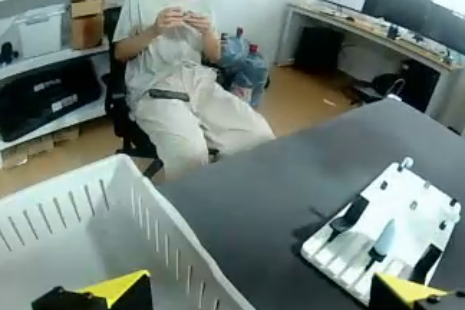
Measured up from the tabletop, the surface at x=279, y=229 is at 0.0 centimeters.
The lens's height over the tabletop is 28.2 centimeters.
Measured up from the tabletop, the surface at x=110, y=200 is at 2.6 centimeters.
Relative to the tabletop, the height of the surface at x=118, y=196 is 3.1 centimeters.
